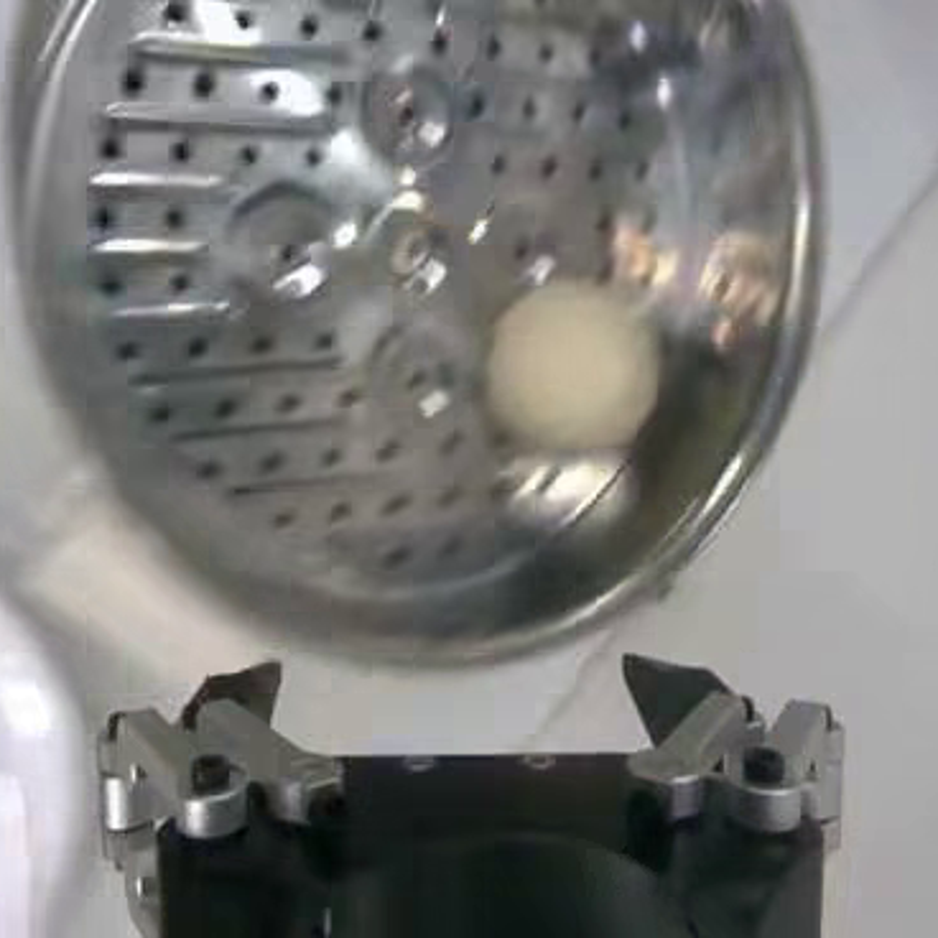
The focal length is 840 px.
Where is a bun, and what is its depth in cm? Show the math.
Pixel: (572, 365)
Endpoints: (488, 365), (658, 365)
Span in the image = 658 - 488 = 170 px
Real span ≈ 7.0 cm
Distance = focal length · real span / span in the image = 840 · 7.0 / 170 = 34.6 cm
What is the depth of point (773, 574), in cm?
54.7
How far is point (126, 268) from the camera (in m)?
0.297
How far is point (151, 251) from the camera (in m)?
0.300
